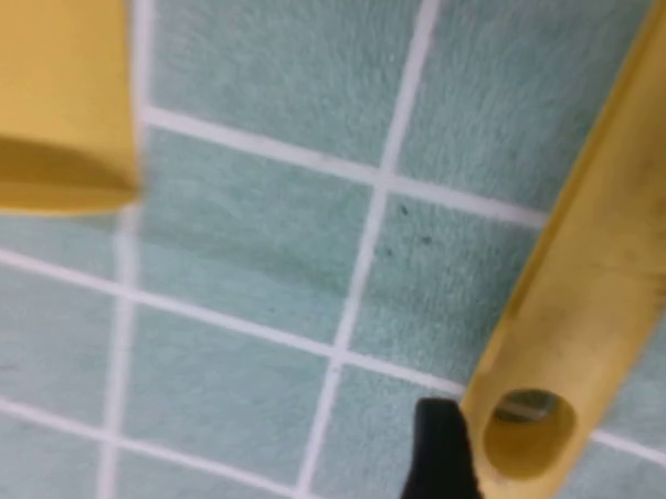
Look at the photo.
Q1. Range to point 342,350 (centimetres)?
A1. Approximately 14.6cm.

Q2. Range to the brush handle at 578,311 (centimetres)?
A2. Approximately 12.3cm.

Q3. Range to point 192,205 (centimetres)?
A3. Approximately 13.8cm.

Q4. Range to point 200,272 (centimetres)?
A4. Approximately 14.4cm.

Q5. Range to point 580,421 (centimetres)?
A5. Approximately 13.2cm.

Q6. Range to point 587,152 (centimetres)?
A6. Approximately 11.9cm.

